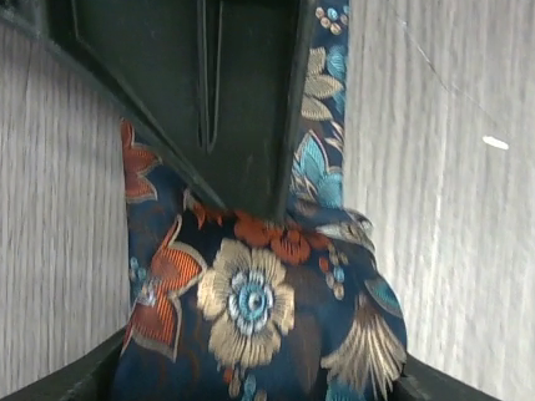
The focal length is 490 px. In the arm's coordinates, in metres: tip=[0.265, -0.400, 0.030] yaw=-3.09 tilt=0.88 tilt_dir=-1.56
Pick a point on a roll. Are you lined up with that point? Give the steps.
Roll: at (256, 333)
Spot straight below the gripper: (252, 332)
Error right in the image ≈ -0.002 m
Error up in the image ≈ 0.006 m
Image right, in the arm's axes = (cos(yaw), sin(yaw)) = (cos(-3.09), sin(-3.09)) = (-0.999, -0.052)
Image up, in the arm's axes = (-sin(yaw), cos(yaw)) = (0.052, -0.999)
Move = error right × image right + error up × image up = -0.002 × (-0.999, -0.052) + 0.006 × (0.052, -0.999) = (0.002, -0.006) m
Goal = tip + move = (0.265, -0.400) + (0.002, -0.006) = (0.267, -0.406) m
Distance to move = √(0.002² + (-0.006)²) = 0.006 m
Lined up (within 0.02 m)? 0.006 < 0.02, so yes
